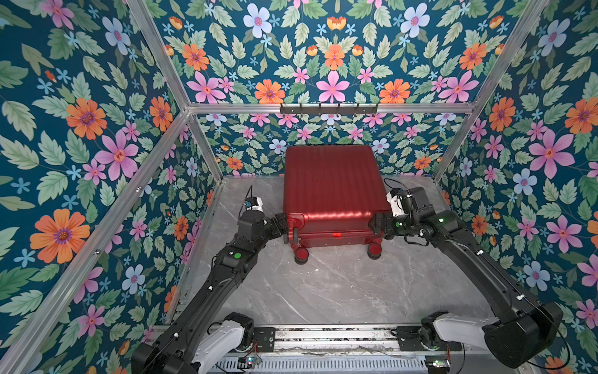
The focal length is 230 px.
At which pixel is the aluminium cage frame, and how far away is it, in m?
(468, 107), 0.927 m
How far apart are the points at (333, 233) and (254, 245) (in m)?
0.333
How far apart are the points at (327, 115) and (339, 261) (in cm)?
62.3
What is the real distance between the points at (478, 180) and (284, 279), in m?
0.894
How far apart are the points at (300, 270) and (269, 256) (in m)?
0.139
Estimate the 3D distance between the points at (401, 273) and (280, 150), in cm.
77.6
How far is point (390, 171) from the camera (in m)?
1.243
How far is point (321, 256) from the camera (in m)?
0.938
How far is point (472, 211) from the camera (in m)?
1.007
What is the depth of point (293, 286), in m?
0.867
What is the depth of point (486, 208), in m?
0.922
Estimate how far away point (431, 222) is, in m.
0.522
